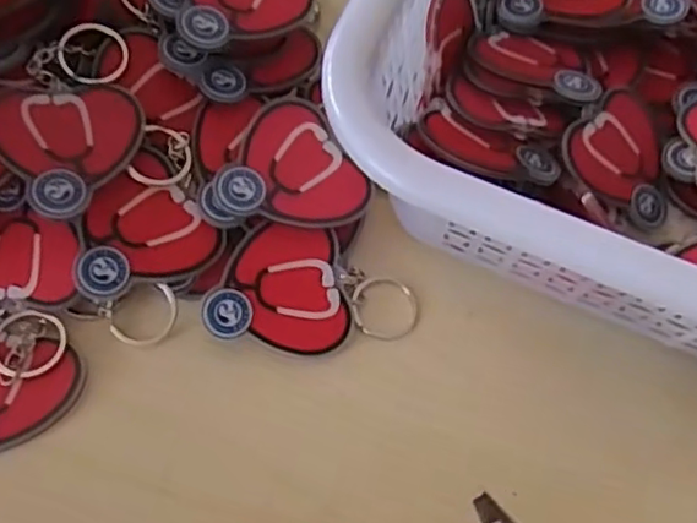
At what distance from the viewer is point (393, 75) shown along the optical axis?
0.27 metres

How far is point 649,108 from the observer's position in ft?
1.03

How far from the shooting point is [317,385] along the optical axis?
0.27 m

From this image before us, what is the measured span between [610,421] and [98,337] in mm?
181

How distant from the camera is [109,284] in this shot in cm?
25.8

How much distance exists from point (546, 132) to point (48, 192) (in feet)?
0.60

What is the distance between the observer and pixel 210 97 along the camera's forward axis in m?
0.28

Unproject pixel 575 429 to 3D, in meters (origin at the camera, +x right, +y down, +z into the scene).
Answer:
(0.079, 0.058, 0.268)

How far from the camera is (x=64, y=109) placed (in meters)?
0.27

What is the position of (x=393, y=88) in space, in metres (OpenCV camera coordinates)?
(0.016, -0.061, 0.270)

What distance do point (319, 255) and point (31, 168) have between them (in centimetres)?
10.2

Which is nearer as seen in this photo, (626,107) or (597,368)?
(597,368)

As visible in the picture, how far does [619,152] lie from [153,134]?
6.95 inches

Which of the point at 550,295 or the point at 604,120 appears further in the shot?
the point at 604,120

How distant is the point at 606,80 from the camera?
1.049 ft

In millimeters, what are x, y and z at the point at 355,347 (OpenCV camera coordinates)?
(3, 31, 274)

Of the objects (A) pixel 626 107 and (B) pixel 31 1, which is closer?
(B) pixel 31 1

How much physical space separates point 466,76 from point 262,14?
0.08 meters

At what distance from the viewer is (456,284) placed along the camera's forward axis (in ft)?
0.94

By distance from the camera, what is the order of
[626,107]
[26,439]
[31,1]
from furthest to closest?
[626,107] → [31,1] → [26,439]

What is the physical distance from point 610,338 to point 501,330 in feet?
0.13

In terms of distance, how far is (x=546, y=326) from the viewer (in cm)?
28.1

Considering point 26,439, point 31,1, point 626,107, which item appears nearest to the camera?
point 26,439
